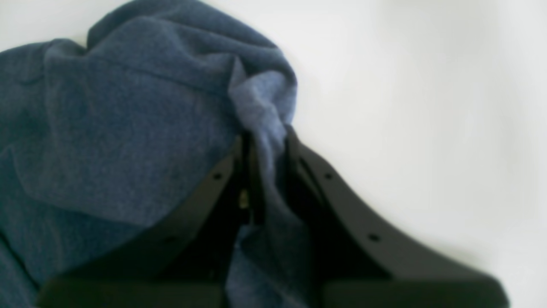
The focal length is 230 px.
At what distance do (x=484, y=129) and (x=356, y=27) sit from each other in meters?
0.100

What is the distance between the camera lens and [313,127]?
159 millimetres

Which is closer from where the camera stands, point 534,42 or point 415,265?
point 415,265

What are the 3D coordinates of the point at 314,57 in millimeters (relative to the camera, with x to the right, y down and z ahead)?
(28, -66, 159)

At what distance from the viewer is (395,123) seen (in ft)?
0.481

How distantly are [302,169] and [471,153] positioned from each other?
0.114 metres

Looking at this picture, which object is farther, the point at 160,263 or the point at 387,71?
the point at 387,71

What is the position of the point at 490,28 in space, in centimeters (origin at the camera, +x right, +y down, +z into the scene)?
(13.3, -7.7, 14.1)

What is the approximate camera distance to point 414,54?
0.146m

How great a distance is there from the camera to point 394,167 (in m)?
0.147

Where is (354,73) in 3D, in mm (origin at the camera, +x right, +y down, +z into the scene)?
(53, -53, 153)

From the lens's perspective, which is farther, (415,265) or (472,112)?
(472,112)

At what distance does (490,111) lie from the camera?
0.137 metres

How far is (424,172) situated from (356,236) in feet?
0.363

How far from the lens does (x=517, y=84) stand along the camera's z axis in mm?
136

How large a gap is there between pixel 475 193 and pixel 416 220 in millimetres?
36

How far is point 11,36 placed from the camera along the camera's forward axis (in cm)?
20.3

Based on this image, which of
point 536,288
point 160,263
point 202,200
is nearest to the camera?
point 160,263

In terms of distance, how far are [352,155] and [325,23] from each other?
9.1 cm

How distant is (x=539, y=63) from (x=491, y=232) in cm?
10.4

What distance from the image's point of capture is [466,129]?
0.139 metres

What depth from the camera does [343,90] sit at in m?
0.155

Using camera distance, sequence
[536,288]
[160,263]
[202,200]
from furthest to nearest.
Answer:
[536,288] → [202,200] → [160,263]
